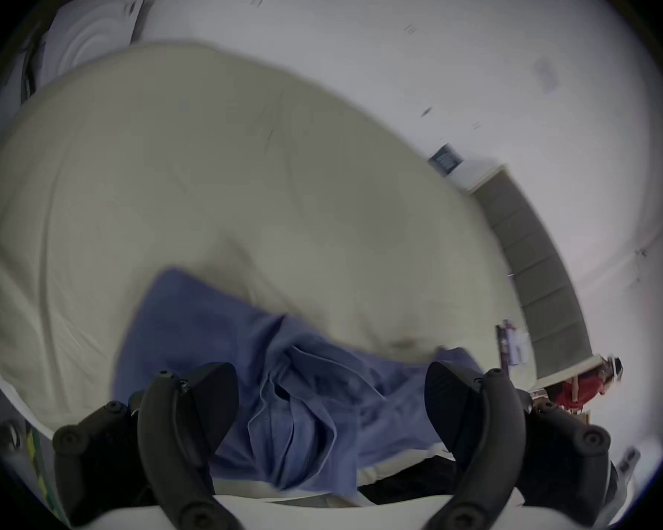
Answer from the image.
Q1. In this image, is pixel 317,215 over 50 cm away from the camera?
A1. no

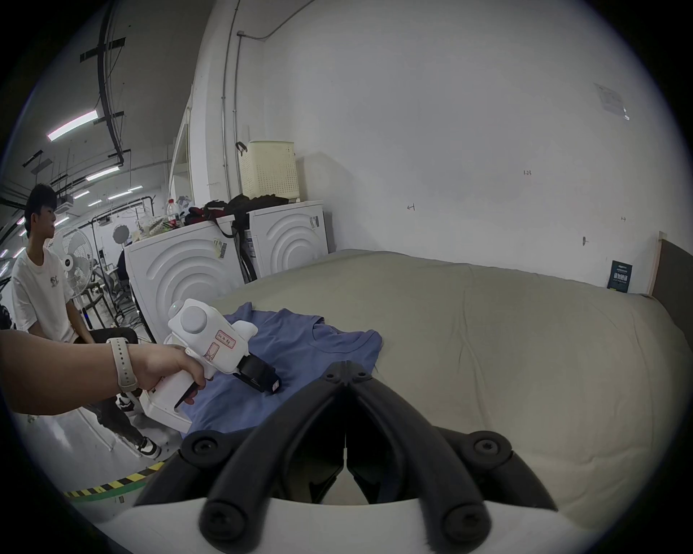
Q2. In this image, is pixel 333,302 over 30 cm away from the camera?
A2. yes

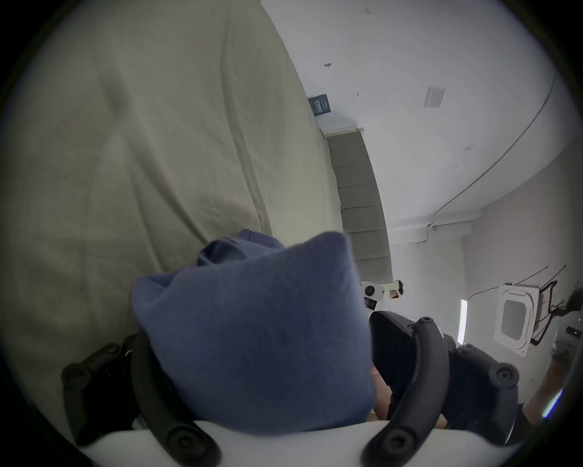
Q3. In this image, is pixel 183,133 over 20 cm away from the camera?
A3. no

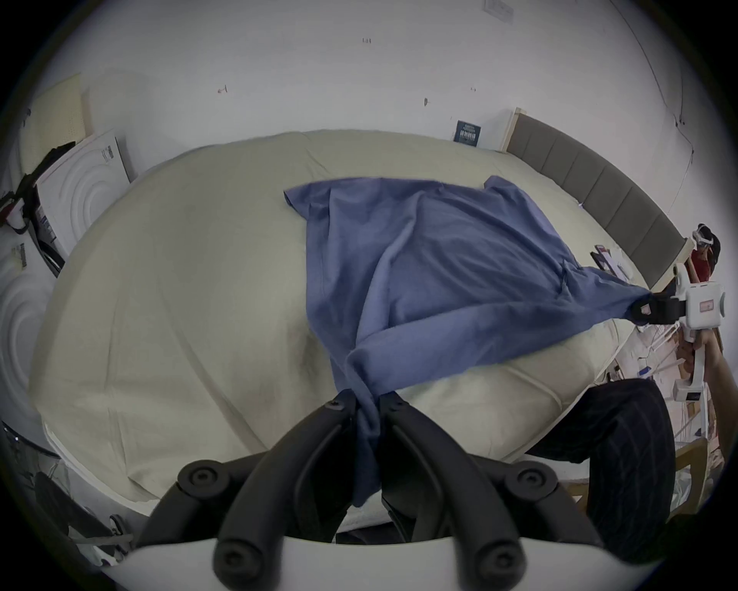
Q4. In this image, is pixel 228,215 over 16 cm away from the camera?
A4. yes

